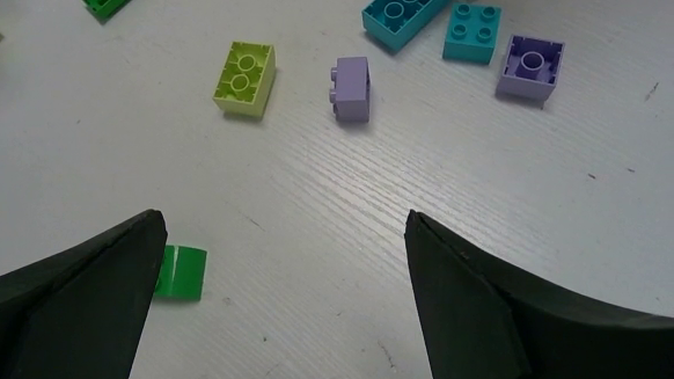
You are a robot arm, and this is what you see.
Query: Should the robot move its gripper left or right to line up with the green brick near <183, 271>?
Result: left
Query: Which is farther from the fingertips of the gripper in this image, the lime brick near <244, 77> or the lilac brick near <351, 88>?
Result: the lime brick
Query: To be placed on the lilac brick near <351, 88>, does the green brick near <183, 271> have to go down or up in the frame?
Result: up
